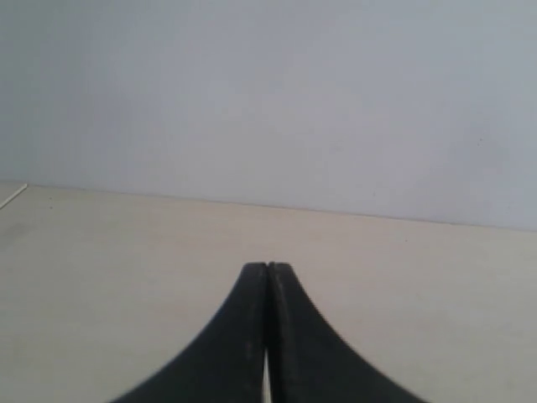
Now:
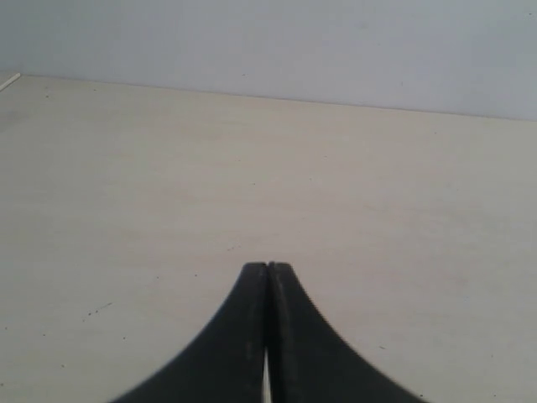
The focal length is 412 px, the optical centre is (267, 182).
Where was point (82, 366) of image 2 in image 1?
out of view
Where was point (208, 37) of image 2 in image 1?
[201, 155]
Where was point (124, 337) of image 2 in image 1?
out of view
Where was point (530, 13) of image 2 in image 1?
[480, 139]
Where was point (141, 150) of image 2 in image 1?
[136, 263]
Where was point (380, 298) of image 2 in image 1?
out of view
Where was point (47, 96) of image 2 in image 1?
[51, 208]
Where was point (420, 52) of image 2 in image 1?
[388, 169]
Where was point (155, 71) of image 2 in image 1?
[152, 183]
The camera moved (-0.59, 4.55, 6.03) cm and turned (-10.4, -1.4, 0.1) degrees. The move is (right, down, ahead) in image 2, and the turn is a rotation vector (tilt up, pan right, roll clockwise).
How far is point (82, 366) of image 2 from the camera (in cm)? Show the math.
In image 1: out of view, so can't triangulate
Depth ≈ 27.8 cm
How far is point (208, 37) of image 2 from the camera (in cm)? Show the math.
In image 1: (201, 155)
Lens distortion: small
With the camera's turn undone = (201, 155) rotated by (10.4, 1.4, -0.1) degrees = (209, 78)
Parallax in y = 78 - 37 = 41 px
Pixels from centre = 78 - 182 = -104 px
Depth = (focal length × move down - pixels from centre × move ahead) / parallax = (412 × 4.55 - (-104) × 6.03) / 41 = (1874.6 - (-627.12)) / 41 = 2501.72 / 41 = 61.0 cm
